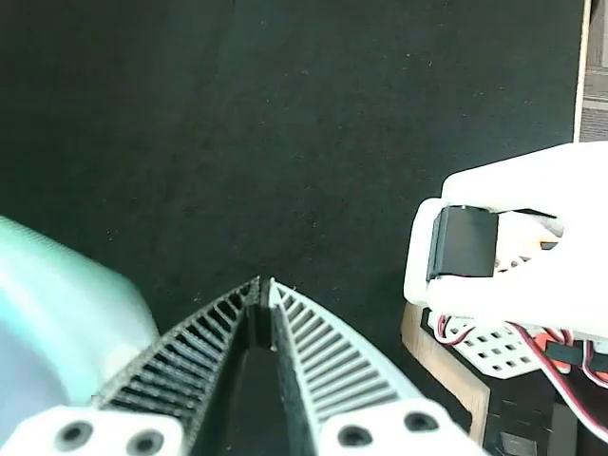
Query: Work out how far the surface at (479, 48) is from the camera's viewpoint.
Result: 32.3 centimetres.
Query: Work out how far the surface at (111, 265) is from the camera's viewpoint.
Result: 32.1 centimetres.
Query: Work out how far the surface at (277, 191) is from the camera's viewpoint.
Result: 31.8 centimetres.
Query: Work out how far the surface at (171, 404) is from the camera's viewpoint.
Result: 8.5 centimetres.
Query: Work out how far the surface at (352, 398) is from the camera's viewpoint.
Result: 8.7 centimetres.
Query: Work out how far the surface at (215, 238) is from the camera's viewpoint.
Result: 31.6 centimetres.
